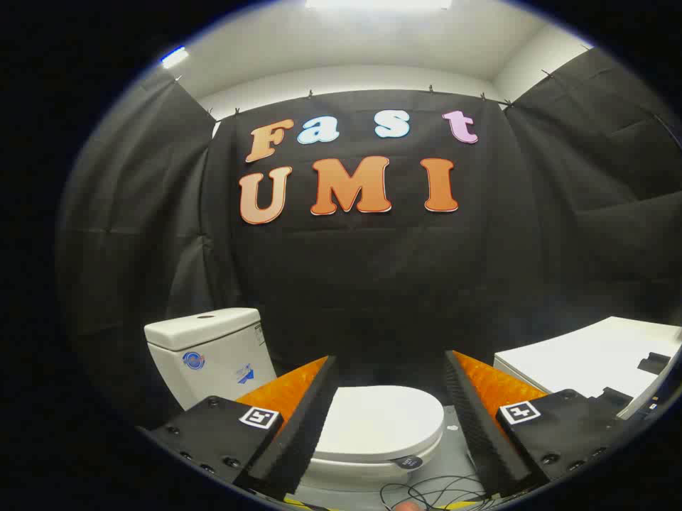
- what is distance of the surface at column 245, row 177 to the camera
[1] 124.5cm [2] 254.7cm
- 1
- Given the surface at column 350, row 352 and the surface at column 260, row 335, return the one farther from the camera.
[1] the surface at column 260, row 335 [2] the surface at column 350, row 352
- 2
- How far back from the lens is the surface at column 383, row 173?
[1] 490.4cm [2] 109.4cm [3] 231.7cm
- 2
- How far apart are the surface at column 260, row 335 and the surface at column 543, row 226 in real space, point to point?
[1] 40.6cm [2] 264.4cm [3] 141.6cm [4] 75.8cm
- 3
